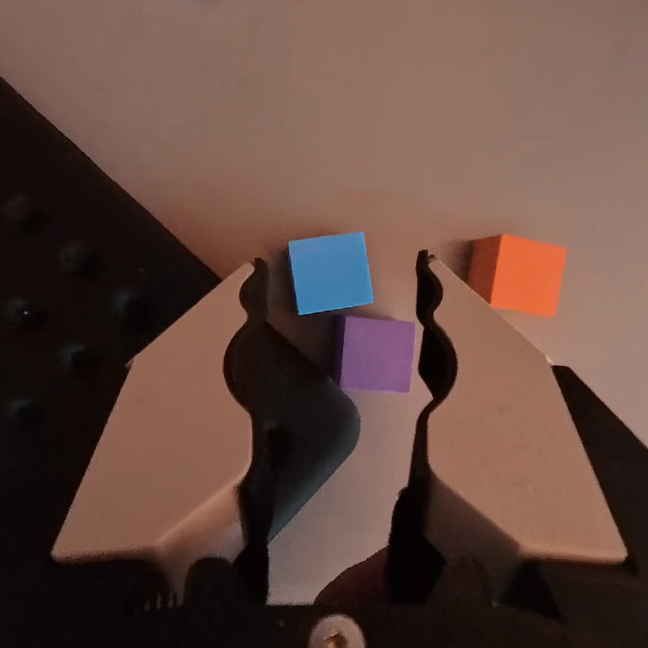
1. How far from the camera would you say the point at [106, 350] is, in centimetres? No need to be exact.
16 centimetres
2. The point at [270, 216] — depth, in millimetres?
183 millimetres
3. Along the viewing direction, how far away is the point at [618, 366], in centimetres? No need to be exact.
20 centimetres
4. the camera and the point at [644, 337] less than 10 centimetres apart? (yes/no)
No
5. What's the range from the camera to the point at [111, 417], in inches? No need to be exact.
3 inches
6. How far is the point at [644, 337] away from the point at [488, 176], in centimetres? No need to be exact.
10 centimetres
